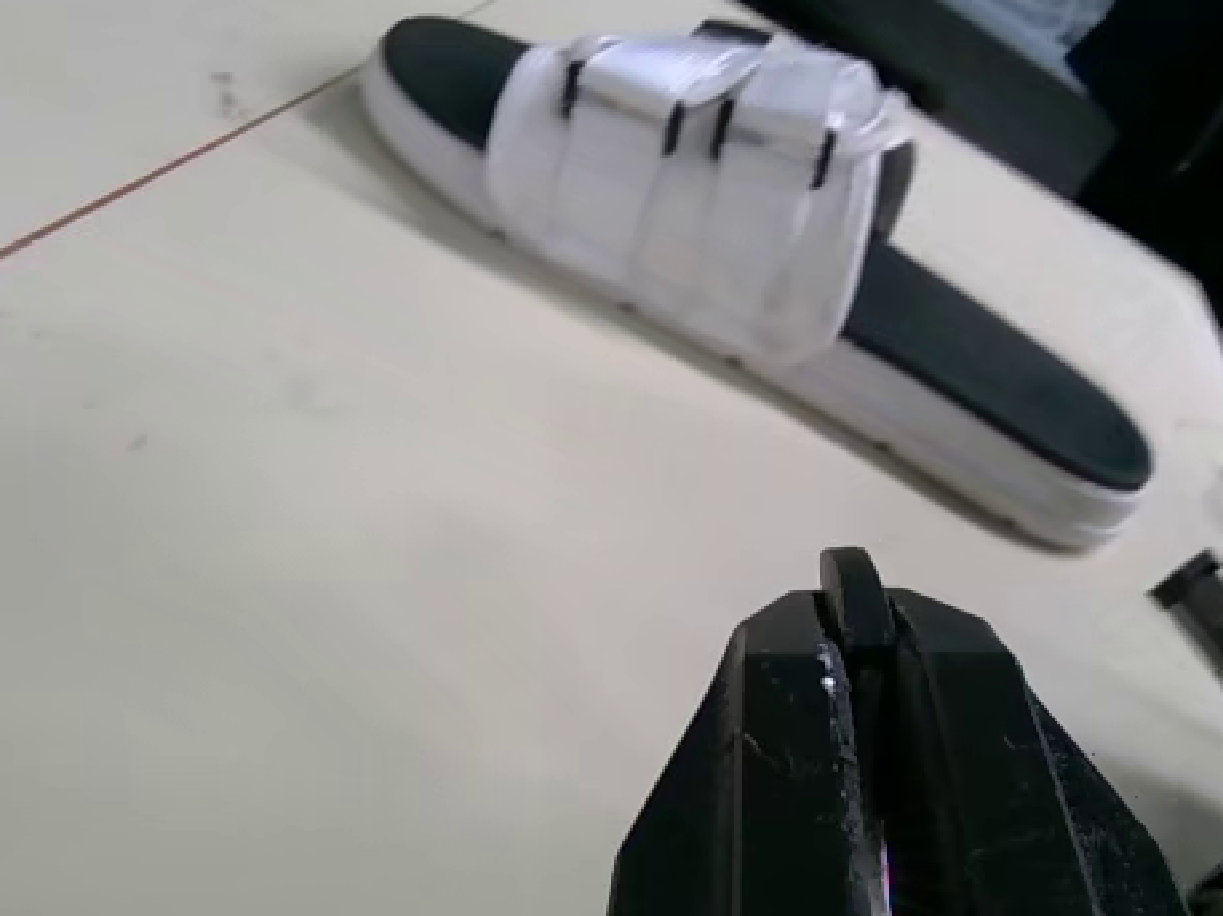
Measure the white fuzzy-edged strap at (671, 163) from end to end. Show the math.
Real span ~ 10.1 cm
Edge pixels: (497, 106), (867, 229)
Span in the image = sqrt((867 - 497)**2 + (229 - 106)**2) = 390 px
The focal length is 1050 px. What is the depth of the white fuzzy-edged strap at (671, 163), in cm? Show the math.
Distance from the camera = focal length * real span / span in the image = 1050 * 10.1 / 390 = 27.2 cm
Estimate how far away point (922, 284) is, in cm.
34.2
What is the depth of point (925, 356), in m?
0.30
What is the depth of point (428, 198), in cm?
29.1
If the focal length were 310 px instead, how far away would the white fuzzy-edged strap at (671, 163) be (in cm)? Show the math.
Distance from the camera = focal length * real span / span in the image = 310 * 10.1 / 390 = 8.0 cm
